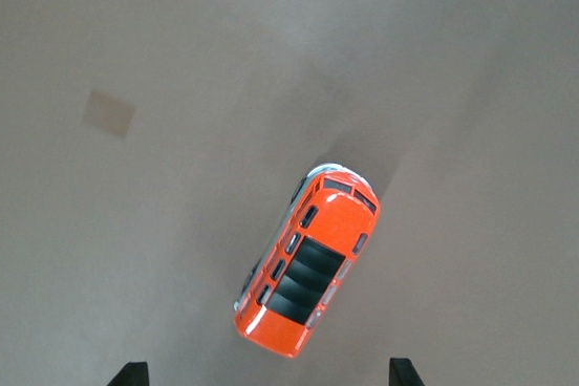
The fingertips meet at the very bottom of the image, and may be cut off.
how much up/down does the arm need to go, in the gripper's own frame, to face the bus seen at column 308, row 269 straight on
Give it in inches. Up 0.9 in
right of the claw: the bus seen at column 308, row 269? Yep
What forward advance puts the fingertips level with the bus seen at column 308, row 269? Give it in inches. 3.0 in
